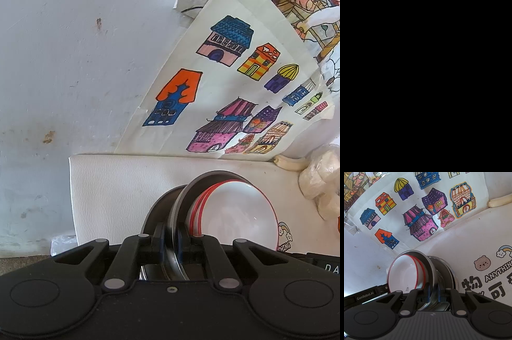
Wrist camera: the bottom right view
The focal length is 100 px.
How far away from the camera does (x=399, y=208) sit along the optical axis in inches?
8.17

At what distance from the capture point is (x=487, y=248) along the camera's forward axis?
203 mm

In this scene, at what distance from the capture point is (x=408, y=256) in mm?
158

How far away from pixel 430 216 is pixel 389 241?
5.41 inches

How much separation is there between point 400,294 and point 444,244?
0.209 metres

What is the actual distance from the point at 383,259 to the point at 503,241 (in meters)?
0.372

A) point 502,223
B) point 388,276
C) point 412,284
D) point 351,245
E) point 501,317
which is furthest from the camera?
point 351,245

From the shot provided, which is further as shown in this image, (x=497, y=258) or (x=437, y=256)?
(x=437, y=256)

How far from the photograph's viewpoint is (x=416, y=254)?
0.162 metres

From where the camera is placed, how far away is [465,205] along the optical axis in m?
0.243

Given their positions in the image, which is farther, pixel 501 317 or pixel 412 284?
pixel 412 284

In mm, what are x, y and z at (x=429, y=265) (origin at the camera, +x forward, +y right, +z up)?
(146, 1, -14)

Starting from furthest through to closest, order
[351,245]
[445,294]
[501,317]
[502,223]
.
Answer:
[351,245], [502,223], [445,294], [501,317]

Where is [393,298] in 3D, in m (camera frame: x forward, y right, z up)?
(0.073, -0.030, -0.036)

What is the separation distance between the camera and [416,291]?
90mm

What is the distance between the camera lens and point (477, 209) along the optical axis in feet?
0.847

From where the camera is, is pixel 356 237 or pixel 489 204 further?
pixel 489 204

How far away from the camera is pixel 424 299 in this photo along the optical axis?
0.095 m

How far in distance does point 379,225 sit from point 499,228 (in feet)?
1.066

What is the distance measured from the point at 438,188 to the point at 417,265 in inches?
7.63

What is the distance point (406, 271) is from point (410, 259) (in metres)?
0.025

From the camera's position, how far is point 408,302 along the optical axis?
0.067 meters

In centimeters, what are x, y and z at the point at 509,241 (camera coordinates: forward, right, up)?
(17.7, 20.5, 4.0)
